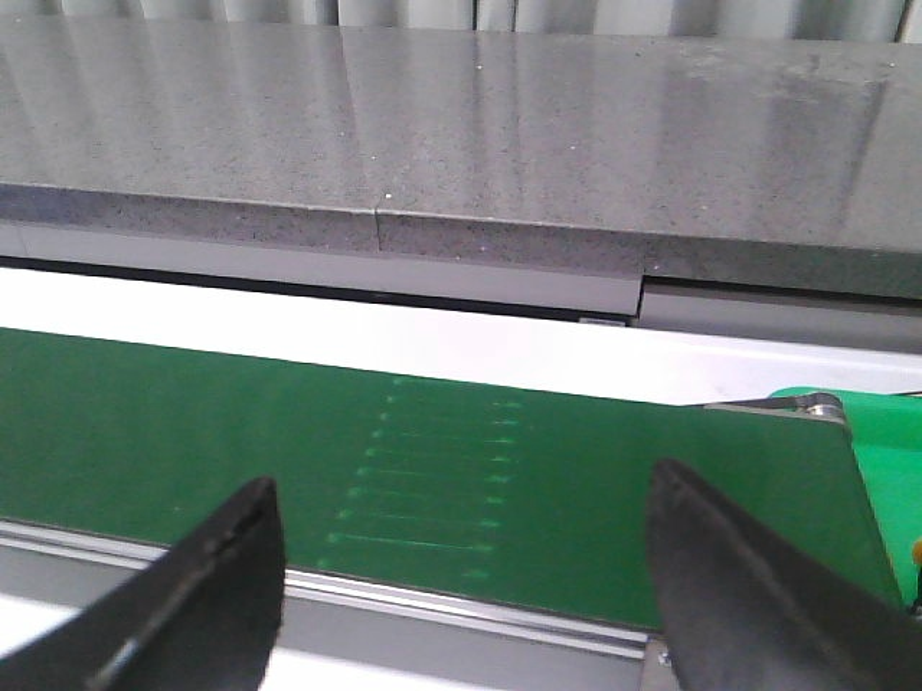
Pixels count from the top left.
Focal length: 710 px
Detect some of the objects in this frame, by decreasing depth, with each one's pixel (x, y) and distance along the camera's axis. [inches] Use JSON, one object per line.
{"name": "bright green tray", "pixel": [886, 429], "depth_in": 18.7}
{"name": "dark green panel", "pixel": [500, 494], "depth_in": 14.4}

